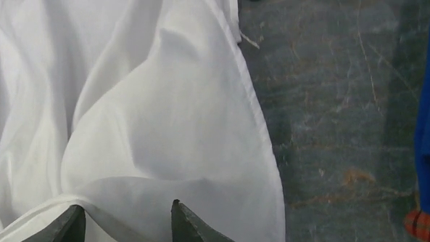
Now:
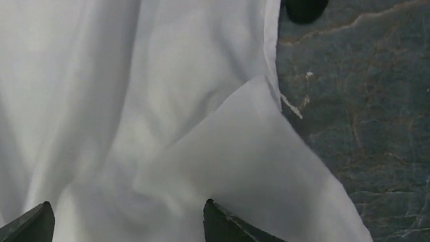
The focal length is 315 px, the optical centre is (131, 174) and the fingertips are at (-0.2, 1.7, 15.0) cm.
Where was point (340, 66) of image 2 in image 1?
[281, 18]
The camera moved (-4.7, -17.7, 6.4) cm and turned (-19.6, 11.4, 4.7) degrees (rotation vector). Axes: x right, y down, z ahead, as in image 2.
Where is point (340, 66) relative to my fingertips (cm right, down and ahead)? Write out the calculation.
Match in image 1: (281, 18)
Lens distortion: small
Without the rotation = (281, 18) rotated by (19.6, -11.4, -4.7) degrees = (219, -143)
Disparity in y = -143 - 66 = -209 px
Pixels from centre = -143 - 174 = -317 px
Depth = (focal length * move down - pixels from centre * move ahead) / disparity = (315 * (-17.7) - (-317) * 6.4) / (-209) = (-5575.5 - (-2028.8)) / (-209) = -3546.7 / (-209) = 17.0 cm
Right of the camera ≈ 11.5 cm
Down from the camera ≈ -5.9 cm
Offset = (right, down, depth) - fingertips = (11.5, -5.9, 17.0) - (-0.2, 1.7, 15.0) = (11.7, -7.6, 2.0) cm
Would closing now pinch that exact spot? no
